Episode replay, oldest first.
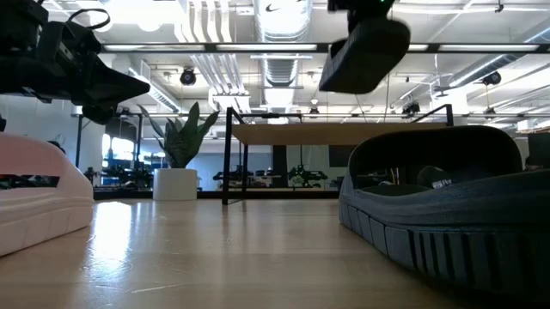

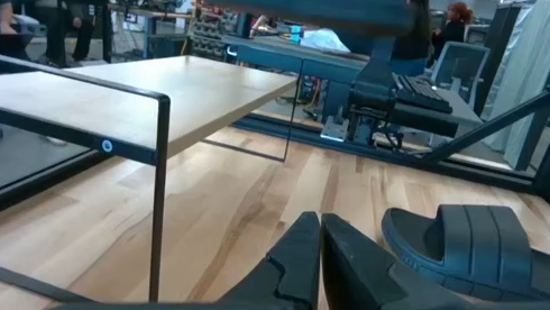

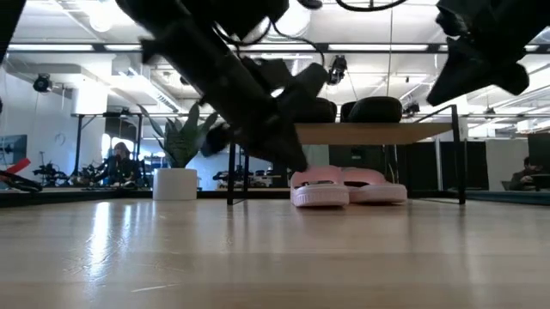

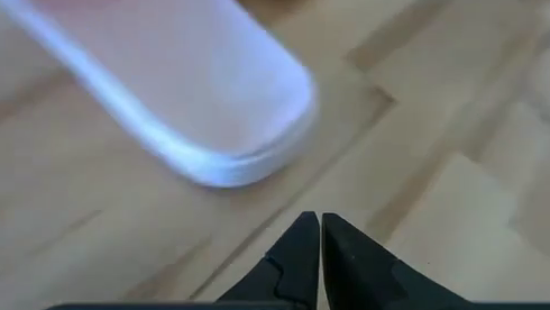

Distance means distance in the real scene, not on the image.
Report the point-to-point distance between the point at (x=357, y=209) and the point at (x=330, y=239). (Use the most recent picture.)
Roughly 4 inches.
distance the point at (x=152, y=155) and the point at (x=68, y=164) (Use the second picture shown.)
I get 13 inches.
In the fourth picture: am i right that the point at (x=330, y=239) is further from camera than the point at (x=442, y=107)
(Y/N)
N
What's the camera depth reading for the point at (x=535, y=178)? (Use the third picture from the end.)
Maybe 27 inches.
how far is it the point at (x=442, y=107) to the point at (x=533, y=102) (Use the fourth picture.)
Estimated: 3 inches.
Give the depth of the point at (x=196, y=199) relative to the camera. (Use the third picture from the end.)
Estimated at 20 inches.
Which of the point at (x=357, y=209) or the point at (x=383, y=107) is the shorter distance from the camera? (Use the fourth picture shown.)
The point at (x=357, y=209).
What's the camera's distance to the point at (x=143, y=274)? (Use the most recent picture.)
Close to 6 inches.
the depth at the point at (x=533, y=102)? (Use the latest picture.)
Close to 11 inches.
